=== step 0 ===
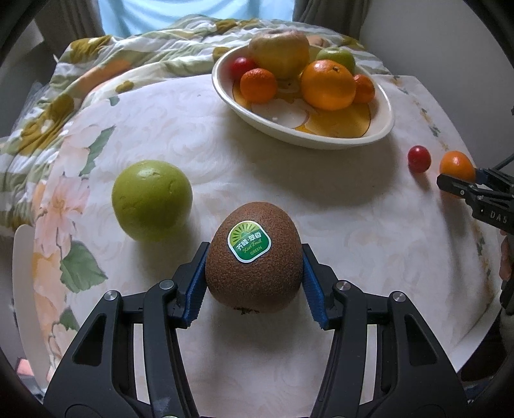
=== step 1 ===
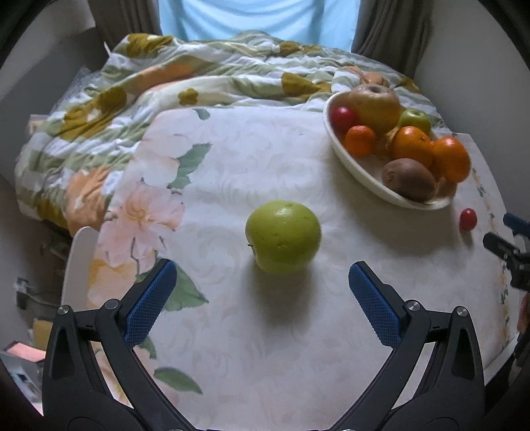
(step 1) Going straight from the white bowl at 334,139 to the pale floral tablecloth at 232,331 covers 7.7 inches.
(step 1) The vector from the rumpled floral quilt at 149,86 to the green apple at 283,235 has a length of 30.9 inches.
